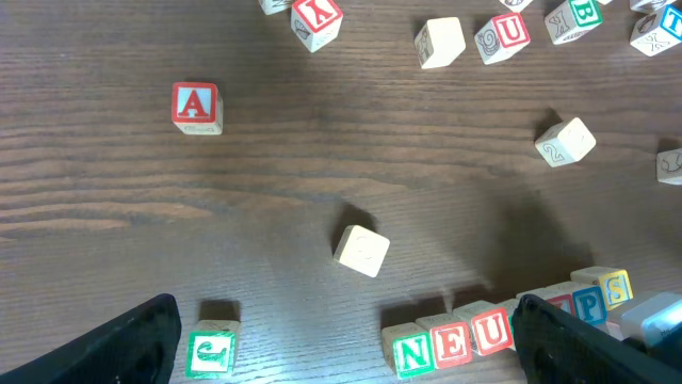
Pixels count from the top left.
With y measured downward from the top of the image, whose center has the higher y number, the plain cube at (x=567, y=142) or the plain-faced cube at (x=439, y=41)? the plain cube
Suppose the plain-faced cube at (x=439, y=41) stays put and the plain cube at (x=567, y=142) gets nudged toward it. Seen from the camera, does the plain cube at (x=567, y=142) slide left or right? left
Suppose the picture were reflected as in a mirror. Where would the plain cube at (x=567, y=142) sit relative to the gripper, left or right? left
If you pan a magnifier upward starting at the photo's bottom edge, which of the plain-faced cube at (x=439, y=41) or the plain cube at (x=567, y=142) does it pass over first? the plain cube
